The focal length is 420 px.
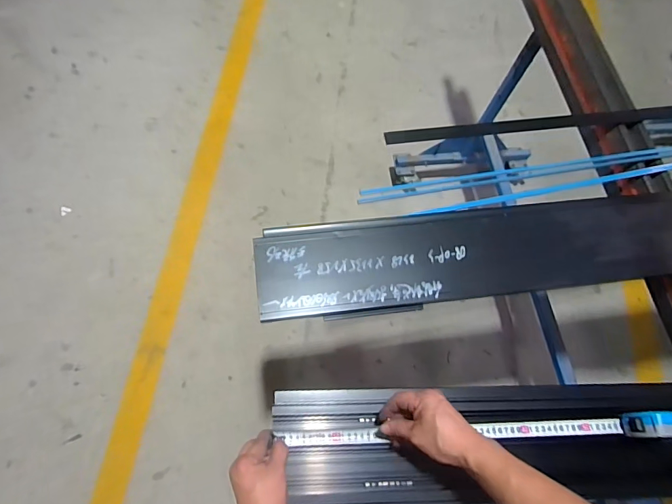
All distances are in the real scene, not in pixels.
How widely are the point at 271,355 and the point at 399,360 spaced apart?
48.8 centimetres

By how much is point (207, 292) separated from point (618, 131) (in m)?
1.38

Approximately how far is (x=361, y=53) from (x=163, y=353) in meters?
1.78

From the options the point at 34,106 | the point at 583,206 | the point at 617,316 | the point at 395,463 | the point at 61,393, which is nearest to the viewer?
the point at 395,463

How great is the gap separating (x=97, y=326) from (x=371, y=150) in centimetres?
138.4

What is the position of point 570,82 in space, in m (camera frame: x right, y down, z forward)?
(0.615, -0.445, 1.135)

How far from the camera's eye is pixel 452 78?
90.51 inches

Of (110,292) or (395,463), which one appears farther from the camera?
(110,292)

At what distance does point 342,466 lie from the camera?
63.9 cm

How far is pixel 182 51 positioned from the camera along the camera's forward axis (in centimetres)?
220.0

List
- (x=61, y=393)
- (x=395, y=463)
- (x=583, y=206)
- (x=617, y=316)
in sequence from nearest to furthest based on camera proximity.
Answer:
(x=395, y=463)
(x=583, y=206)
(x=61, y=393)
(x=617, y=316)

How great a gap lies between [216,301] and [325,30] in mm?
1619

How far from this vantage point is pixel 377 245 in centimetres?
76.9

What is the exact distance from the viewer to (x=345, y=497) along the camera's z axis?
629mm

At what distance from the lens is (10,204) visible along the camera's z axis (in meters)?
1.75

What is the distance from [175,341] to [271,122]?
1.12 metres

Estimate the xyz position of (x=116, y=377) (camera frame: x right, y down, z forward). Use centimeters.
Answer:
(-80.0, 45.8, 148.9)

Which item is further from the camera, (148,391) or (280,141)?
(280,141)

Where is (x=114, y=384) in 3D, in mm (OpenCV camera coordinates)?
(-805, 482, 1484)

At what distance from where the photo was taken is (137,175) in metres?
1.82

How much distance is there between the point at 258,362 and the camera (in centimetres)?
153.5

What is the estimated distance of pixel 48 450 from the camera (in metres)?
1.39

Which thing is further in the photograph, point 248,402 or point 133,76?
point 133,76
